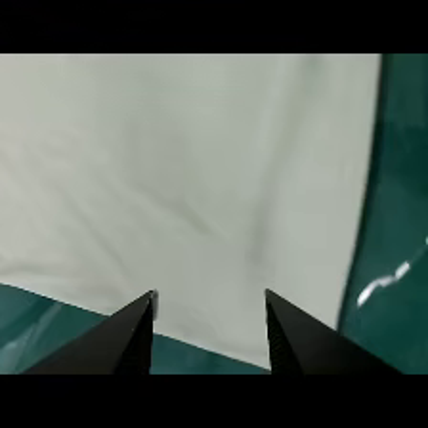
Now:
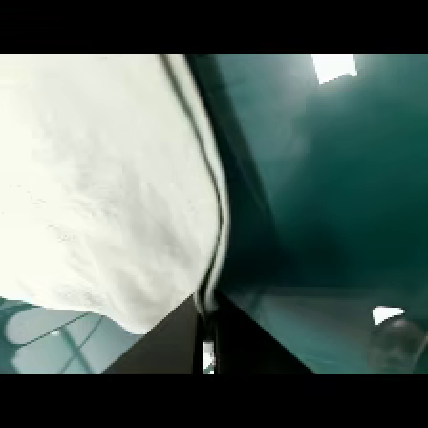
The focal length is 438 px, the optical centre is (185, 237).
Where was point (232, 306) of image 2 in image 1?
on the gripper
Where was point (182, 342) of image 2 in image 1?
on the gripper
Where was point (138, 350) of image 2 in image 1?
on the gripper
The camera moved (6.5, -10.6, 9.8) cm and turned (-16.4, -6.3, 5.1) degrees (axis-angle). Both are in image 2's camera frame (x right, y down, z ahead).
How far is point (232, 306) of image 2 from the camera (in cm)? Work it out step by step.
Same point in image 1: it moves with the camera, so can't triangulate
Depth by eye ≈ 14.6 cm
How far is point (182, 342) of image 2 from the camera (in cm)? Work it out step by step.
Same point in image 1: it moves with the camera, so can't triangulate
Depth by eye ≈ 12.0 cm
